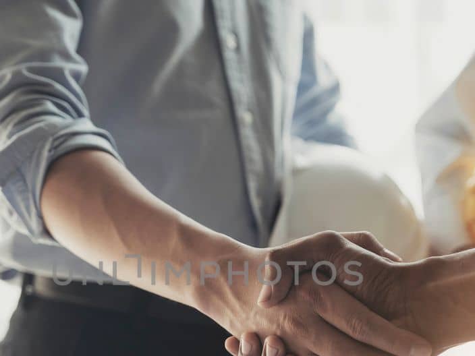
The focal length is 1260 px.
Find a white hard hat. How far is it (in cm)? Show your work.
Position in the image: (345, 201)
Endpoints: (287, 178), (426, 234)
Span in the image = √((426 - 287)² + (234 - 178)²) = 150 px
Actual span ≈ 19.4 cm
Depth = focal length · actual span / span in the image = 1260 · 19.4 / 150 = 163.0 cm
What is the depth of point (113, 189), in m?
1.445
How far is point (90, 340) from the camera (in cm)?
157.3
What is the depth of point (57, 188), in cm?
146.9
